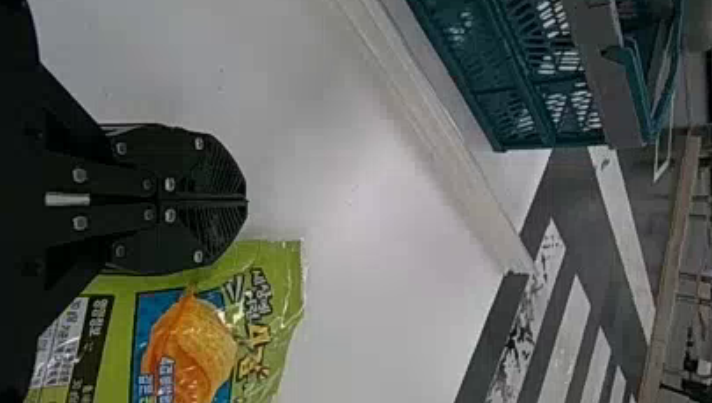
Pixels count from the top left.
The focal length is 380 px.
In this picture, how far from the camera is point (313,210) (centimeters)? about 29.0 cm
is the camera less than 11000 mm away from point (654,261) yes
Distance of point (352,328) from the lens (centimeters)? about 32.3 cm
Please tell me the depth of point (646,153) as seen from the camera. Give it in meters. about 4.441 m
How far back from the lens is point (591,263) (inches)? about 125.8 in
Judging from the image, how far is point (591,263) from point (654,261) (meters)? about 2.846 m
